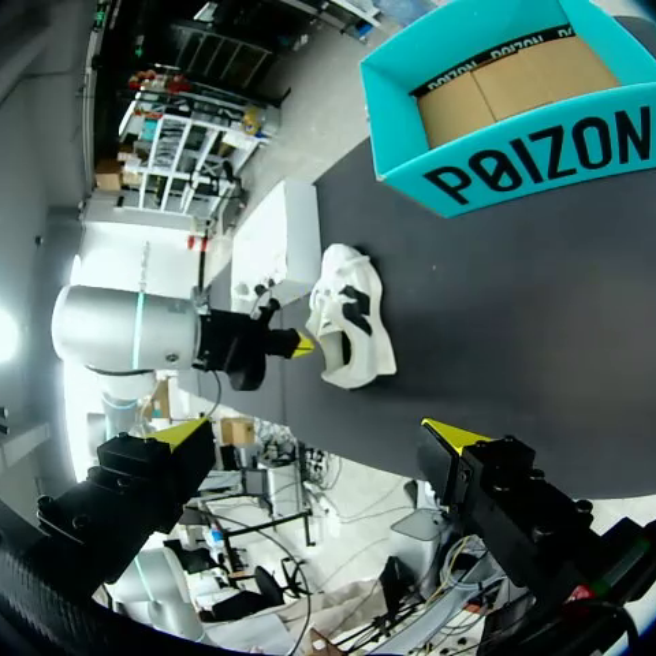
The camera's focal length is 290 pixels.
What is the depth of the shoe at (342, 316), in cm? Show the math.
True size ≈ 13.9 cm
Opposite edges: (307, 323), (379, 310)
Size in the image = √((379 - 307)² + (323 - 310)²) = 73 px
Distance from the camera = focal length · true size / size in the image = 290 · 13.9 / 73 = 55.2 cm
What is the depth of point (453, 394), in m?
0.391
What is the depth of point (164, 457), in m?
0.078
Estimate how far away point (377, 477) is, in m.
1.480
